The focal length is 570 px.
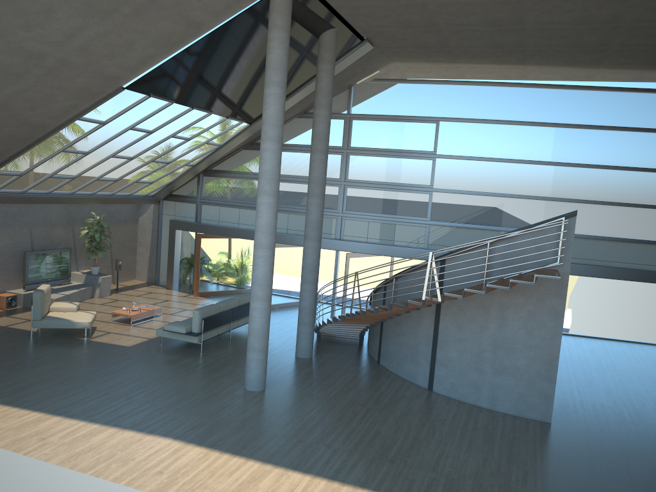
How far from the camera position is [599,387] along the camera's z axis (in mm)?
11873

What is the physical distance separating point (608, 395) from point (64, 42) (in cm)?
1169

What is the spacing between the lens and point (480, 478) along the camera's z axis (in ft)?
24.9

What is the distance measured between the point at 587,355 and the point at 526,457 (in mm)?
7103

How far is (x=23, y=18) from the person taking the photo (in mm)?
7667

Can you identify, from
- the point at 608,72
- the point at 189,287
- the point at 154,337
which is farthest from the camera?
the point at 189,287

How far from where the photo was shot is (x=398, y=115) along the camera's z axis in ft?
49.9

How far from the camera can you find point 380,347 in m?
12.3

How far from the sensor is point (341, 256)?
31.5 m

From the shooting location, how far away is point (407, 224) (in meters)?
15.4

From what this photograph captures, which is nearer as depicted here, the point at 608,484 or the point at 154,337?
the point at 608,484

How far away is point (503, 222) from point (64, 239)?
1237cm

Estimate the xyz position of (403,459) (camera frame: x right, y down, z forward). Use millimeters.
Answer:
(1063, 2983, 7955)

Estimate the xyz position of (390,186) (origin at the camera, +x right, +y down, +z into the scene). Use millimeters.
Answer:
(1694, -1607, 15410)

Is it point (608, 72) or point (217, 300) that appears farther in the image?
point (217, 300)

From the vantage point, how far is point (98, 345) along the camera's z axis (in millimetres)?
12011

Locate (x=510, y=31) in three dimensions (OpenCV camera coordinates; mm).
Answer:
(3697, -4347, 11524)

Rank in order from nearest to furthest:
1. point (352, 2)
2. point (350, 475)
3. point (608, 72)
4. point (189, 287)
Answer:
point (350, 475), point (352, 2), point (608, 72), point (189, 287)

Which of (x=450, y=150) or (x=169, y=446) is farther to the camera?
(x=450, y=150)

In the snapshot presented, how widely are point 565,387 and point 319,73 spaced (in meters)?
8.20

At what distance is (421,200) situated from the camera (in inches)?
601

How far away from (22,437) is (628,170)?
14052mm

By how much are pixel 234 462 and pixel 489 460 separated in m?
3.61
